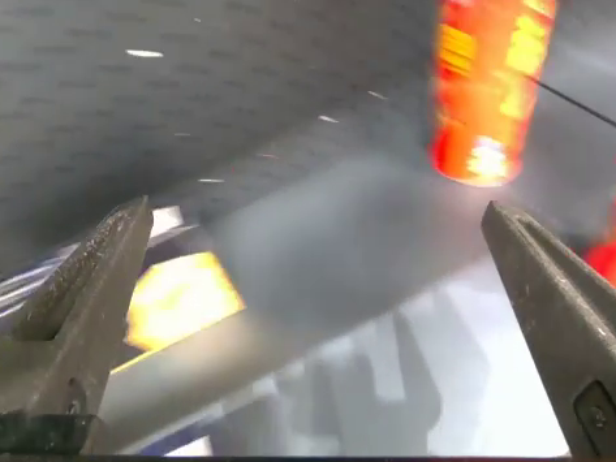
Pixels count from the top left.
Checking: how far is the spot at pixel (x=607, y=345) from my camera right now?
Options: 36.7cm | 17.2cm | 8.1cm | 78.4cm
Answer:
8.1cm
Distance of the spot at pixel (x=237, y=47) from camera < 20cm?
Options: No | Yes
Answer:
No
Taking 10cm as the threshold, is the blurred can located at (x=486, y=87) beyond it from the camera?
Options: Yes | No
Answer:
Yes
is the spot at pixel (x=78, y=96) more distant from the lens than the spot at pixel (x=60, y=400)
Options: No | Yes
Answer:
Yes
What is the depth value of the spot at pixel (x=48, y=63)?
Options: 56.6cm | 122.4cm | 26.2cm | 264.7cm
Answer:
26.2cm
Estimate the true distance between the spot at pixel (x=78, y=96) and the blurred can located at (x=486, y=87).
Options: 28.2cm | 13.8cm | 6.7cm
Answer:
28.2cm
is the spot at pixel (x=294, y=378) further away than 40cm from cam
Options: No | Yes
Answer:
No
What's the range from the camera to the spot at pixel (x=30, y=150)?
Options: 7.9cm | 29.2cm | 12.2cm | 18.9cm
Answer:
29.2cm
